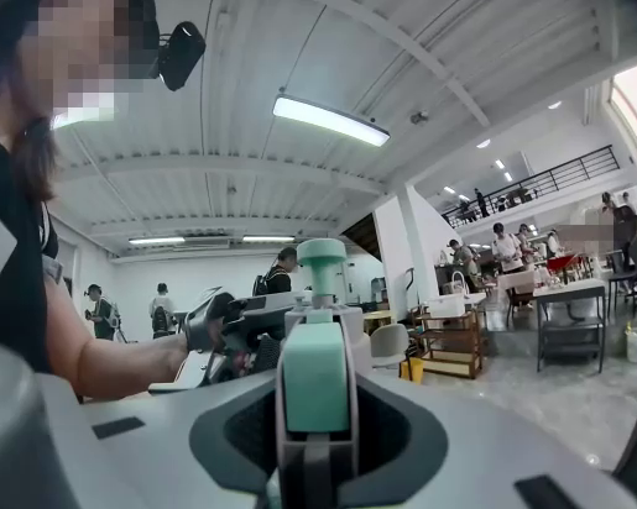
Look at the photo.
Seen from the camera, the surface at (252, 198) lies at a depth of three hundred twenty centimetres.
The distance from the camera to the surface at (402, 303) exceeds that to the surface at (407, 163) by sixty-six centimetres.
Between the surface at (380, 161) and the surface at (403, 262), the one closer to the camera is the surface at (380, 161).
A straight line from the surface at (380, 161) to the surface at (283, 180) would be one hundred fifty-two centimetres long.
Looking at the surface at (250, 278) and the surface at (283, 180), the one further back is the surface at (250, 278).
